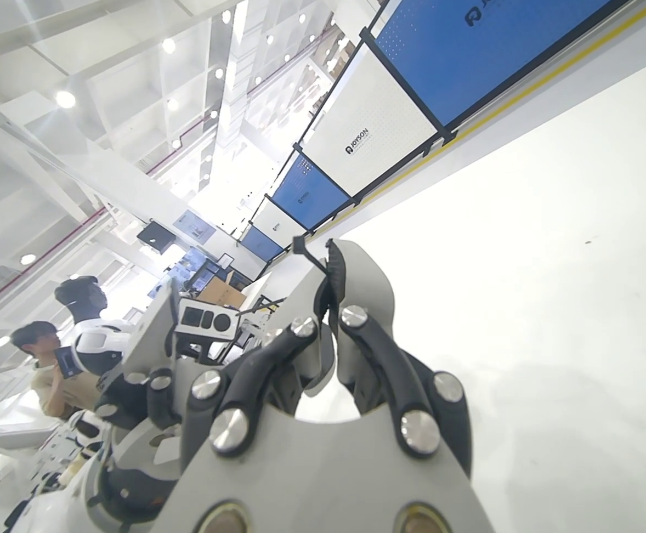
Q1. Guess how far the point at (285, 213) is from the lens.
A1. 4.00 m

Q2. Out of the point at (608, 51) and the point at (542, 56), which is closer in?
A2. the point at (608, 51)

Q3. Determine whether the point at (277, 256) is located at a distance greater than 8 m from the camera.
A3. no

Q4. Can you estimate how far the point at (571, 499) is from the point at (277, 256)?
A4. 4.78 m

